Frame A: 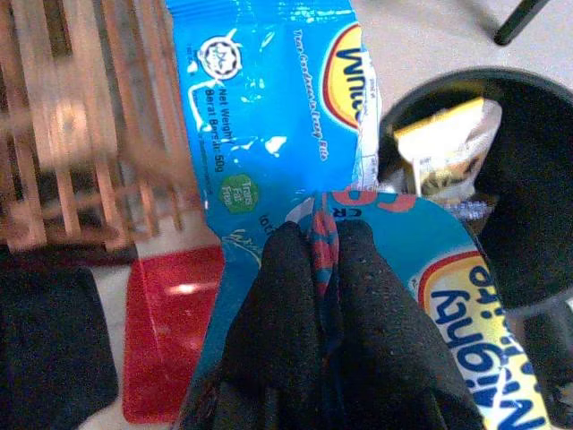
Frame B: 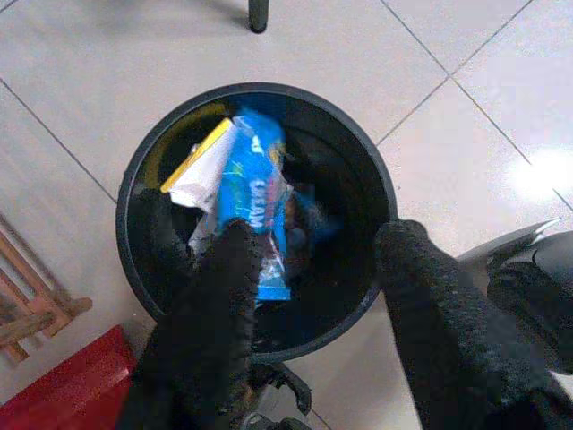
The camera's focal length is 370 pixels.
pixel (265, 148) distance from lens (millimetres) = 380
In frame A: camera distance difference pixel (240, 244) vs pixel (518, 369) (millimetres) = 34
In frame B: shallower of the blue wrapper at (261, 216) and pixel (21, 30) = blue wrapper at (261, 216)
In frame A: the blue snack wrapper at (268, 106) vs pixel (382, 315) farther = blue snack wrapper at (268, 106)
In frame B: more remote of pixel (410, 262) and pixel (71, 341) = pixel (71, 341)
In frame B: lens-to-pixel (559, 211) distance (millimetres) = 616
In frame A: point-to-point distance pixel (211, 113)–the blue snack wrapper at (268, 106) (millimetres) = 17
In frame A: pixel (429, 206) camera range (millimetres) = 104
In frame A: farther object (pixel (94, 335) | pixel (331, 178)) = pixel (94, 335)
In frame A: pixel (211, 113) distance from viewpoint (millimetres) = 108
